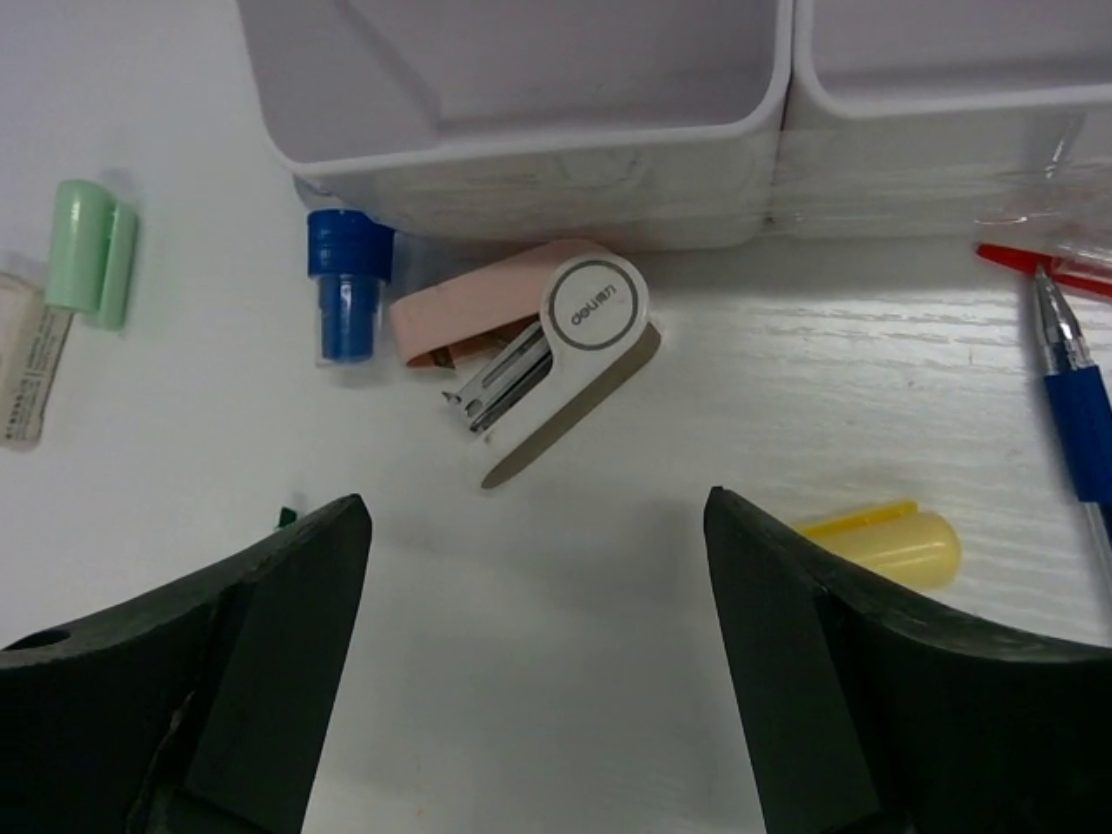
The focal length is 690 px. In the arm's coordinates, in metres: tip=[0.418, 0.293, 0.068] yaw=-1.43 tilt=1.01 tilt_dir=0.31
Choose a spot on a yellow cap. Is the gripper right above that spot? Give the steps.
Yellow cap: at (893, 539)
Spot straight below the gripper: (576, 508)
Error right in the image ≈ 0.075 m
Error up in the image ≈ -0.007 m
Image right, in the arm's axes = (cos(yaw), sin(yaw)) = (cos(-1.43), sin(-1.43)) = (0.140, -0.990)
Image up, in the arm's axes = (-sin(yaw), cos(yaw)) = (0.990, 0.140)
Move = error right × image right + error up × image up = 0.075 × (0.140, -0.990) + (-0.007) × (0.990, 0.140) = (0.004, -0.075) m
Goal = tip + move = (0.418, 0.293) + (0.004, -0.075) = (0.422, 0.218) m
Length of the move = √(0.004² + (-0.075)²) = 0.075 m
Lined up (within 0.02 m)? 0.075 ≥ 0.02, so no
